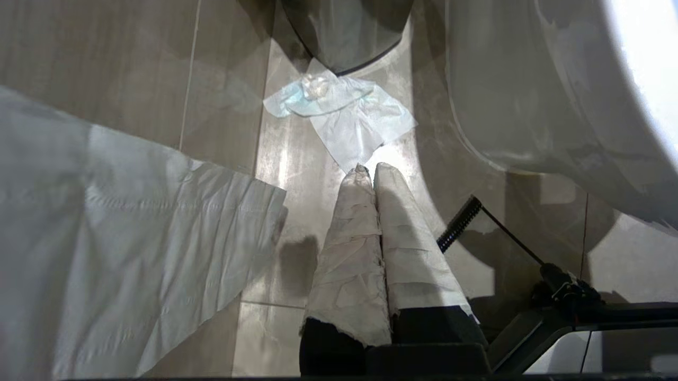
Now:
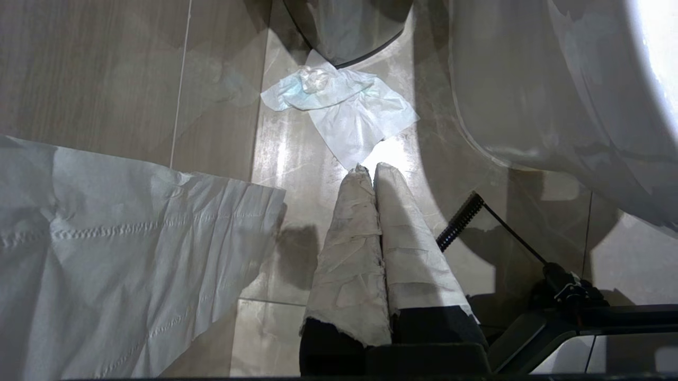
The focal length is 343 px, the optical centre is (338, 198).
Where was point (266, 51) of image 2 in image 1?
[268, 59]
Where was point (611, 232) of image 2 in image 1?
[608, 234]
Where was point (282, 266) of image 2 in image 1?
[283, 270]
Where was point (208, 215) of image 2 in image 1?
[216, 203]
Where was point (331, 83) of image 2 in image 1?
[331, 90]
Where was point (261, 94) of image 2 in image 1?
[264, 101]
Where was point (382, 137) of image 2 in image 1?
[382, 142]
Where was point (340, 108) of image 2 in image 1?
[340, 114]
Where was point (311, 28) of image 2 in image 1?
[312, 38]
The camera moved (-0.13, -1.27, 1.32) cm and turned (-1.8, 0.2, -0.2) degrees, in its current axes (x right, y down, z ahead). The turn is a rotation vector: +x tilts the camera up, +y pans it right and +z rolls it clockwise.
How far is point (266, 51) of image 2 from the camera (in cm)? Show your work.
Match in image 1: (268, 59)
Lens distortion: small
With the camera's turn undone = (268, 59) rotated by (1.8, -0.2, 0.2) degrees = (266, 46)
Parallax in y = 46 - 51 = -5 px, too small to triangulate
Depth by eye ≈ 62.6 cm
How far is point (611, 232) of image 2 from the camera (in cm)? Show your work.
Match in image 1: (608, 234)
Lens distortion: small
With the camera's turn undone = (608, 234) rotated by (1.8, -0.2, 0.2) degrees = (605, 224)
Parallax in y = 224 - 232 = -8 px, too small to triangulate
Depth by eye ≈ 60.5 cm
